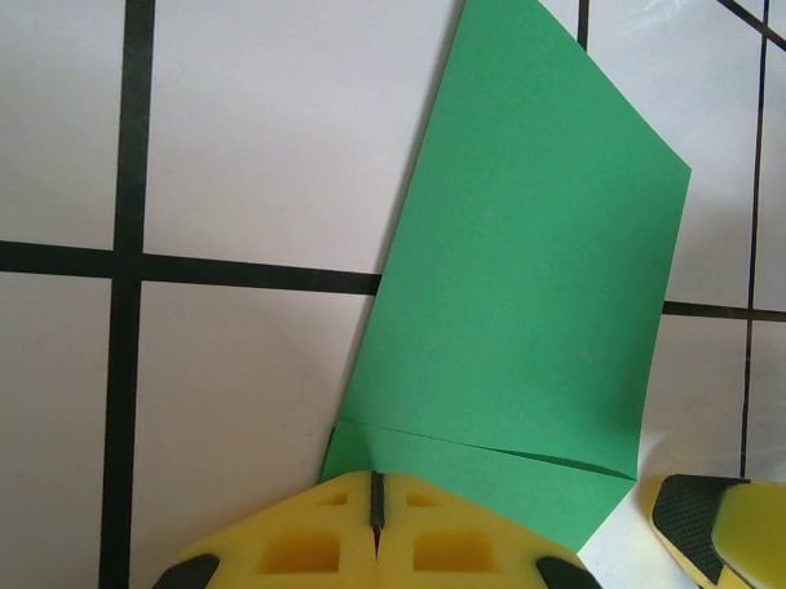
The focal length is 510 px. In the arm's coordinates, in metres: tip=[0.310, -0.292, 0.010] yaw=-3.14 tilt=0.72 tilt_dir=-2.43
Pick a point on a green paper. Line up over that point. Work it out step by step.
Green paper: pixel (515, 319)
Spot straight below the gripper: (368, 493)
Error right in the image ≈ 0.038 m
Error up in the image ≈ 0.033 m
Image right, in the arm's axes = (cos(yaw), sin(yaw)) = (cos(-3.14), sin(-3.14)) = (-1.000, -0.002)
Image up, in the arm's axes = (-sin(yaw), cos(yaw)) = (0.002, -1.000)
Move = error right × image right + error up × image up = 0.038 × (-1.000, -0.002) + 0.033 × (0.002, -1.000) = (-0.038, -0.033) m
Target = tip + move = (0.310, -0.292) + (-0.038, -0.033) = (0.272, -0.325) m
Length of the move = √((-0.038)² + (-0.033)²) = 0.050 m
Lined up before moving (within 0.02 m)? 0.050 ≥ 0.02, so no
